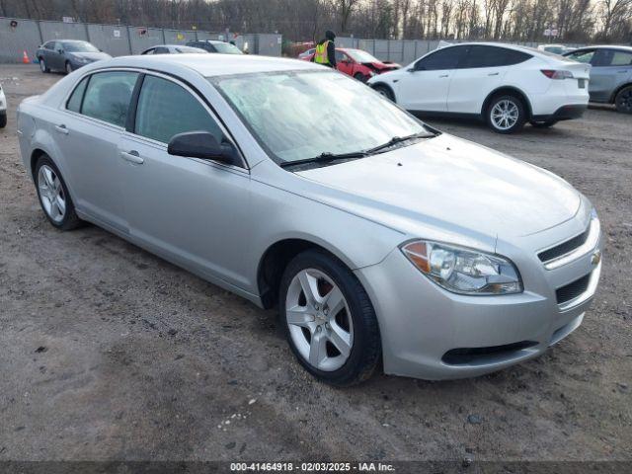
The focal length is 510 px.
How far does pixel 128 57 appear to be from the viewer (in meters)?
4.02

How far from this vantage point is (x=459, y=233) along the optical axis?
233cm

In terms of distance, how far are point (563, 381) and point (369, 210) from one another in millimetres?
1466

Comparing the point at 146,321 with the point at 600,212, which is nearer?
the point at 146,321

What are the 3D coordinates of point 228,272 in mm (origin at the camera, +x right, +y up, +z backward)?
(-548, -220, -3189)

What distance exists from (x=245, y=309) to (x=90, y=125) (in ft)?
6.61

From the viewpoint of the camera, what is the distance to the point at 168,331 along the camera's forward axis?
10.8 feet

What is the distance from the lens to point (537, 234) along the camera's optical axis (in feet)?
7.93

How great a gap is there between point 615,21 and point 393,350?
6138 cm

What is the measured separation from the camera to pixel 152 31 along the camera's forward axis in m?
35.2

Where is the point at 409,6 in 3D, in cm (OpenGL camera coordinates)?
(1135, 2806, -6188)

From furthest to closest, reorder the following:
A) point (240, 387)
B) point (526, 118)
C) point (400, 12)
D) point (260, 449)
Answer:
1. point (400, 12)
2. point (526, 118)
3. point (240, 387)
4. point (260, 449)

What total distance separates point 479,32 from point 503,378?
219 ft

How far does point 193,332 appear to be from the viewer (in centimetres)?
328

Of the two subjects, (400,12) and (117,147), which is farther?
(400,12)

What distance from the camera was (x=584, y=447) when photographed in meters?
2.34

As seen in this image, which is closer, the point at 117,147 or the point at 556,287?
the point at 556,287

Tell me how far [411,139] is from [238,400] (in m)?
2.10

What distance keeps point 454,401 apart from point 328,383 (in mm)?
667

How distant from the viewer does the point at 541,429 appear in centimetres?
246

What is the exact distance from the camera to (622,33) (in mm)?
49875

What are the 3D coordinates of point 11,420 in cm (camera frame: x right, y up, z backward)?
(-151, -91, -252)

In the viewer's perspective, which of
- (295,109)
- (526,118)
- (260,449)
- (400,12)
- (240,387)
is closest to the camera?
(260,449)
